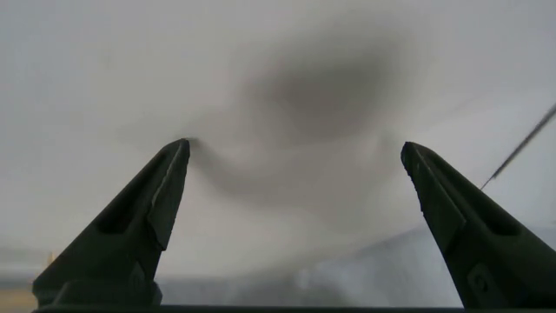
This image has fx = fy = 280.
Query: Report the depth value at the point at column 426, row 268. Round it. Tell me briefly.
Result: The depth is 61 cm.
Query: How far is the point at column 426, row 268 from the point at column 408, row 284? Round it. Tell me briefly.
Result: Around 5 cm.
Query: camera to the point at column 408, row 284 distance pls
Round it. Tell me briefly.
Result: I'd say 62 cm.
